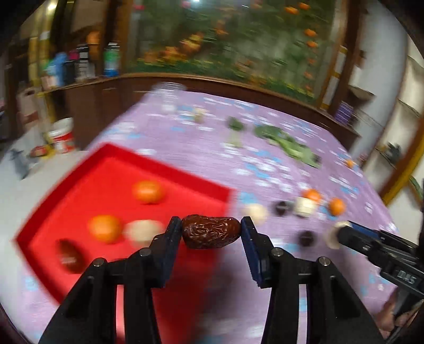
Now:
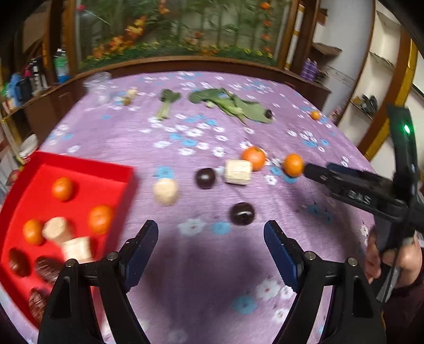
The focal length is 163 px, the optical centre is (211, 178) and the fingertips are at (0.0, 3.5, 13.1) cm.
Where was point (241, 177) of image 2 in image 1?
[308, 211]
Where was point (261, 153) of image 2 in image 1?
[318, 195]
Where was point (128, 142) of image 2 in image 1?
[208, 162]
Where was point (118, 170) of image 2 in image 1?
[216, 188]
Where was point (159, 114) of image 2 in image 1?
[232, 141]
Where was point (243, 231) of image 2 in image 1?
[305, 252]
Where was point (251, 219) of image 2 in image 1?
[310, 244]
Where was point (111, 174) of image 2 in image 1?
[207, 190]
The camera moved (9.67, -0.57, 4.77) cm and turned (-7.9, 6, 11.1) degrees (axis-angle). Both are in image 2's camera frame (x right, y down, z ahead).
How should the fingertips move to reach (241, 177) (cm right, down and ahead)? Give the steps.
Same point in image 1: (308, 211)
Lens distortion: too large to triangulate
Depth ≈ 19.4 cm
Right of the camera = (x − centre x) × depth / focal length = (241 − 211) × 19.4 / 163 = 3.6 cm
Down from the camera = (y − centre y) × depth / focal length = (177 − 178) × 19.4 / 163 = -0.1 cm
Offset = (right, down, depth) − fingertips = (3.6, -0.1, 19.4) − (0.0, 3.5, 13.1) = (3.6, -3.6, 6.3) cm
Would the fingertips close on that exact spot? no
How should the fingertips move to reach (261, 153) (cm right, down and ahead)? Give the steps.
Same point in image 1: (318, 195)
Lens distortion: too large to triangulate
Depth ≈ 22.4 cm
Right of the camera ≈ 7.2 cm
Down from the camera ≈ -3.6 cm
Offset = (right, down, depth) − fingertips = (7.2, -3.6, 22.4) − (0.0, 3.5, 13.1) = (7.2, -7.1, 9.3) cm
Would the fingertips close on that exact spot? no
